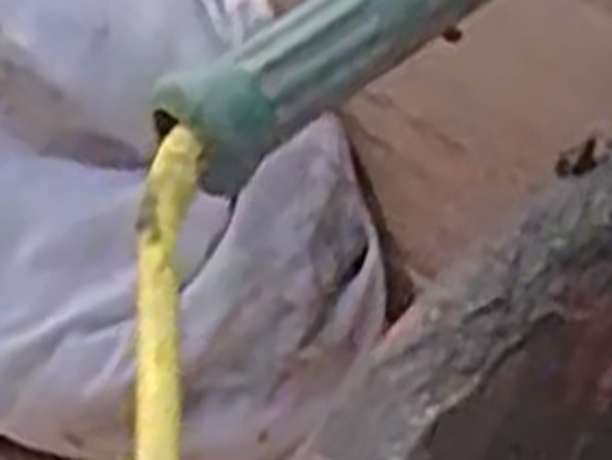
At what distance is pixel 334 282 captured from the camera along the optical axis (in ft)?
1.444

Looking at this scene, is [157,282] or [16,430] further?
[16,430]

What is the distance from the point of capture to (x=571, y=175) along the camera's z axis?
0.221 metres

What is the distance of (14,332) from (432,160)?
4.90 inches

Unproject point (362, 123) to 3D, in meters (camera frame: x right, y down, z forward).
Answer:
(0.016, -0.031, 0.477)

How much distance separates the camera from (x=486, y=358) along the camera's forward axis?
0.650 feet

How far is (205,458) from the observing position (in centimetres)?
42.9

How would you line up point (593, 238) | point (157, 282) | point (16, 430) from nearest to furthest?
point (157, 282) → point (593, 238) → point (16, 430)

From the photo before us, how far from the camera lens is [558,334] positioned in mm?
202

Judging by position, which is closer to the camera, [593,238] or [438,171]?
[593,238]

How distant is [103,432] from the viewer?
42.2 centimetres

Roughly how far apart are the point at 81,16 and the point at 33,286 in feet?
0.277

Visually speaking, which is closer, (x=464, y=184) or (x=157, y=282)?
(x=157, y=282)

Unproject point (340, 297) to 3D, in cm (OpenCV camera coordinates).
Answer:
(0.9, 1.8, 44.5)

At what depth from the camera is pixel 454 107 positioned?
0.449 meters

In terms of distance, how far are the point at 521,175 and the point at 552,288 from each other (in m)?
0.233

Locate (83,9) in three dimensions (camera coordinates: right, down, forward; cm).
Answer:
(-6.3, -6.2, 46.3)

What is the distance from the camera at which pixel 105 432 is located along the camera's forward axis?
42.1 centimetres

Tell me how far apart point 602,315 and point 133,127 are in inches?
10.15

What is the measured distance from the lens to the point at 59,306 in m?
0.419

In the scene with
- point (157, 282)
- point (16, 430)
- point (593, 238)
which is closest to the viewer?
point (157, 282)
